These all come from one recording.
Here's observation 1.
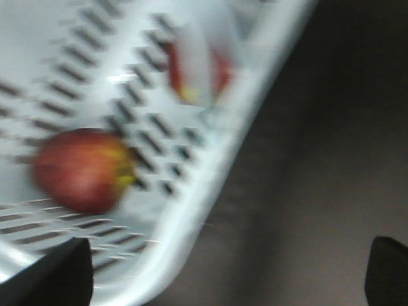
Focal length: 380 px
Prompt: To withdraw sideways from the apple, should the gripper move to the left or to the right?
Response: right

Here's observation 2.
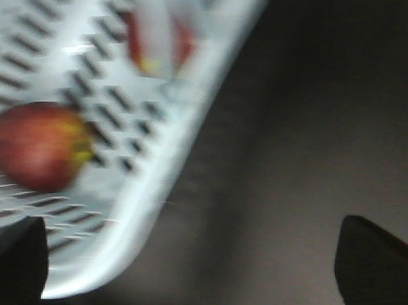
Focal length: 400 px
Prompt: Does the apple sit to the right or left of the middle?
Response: left

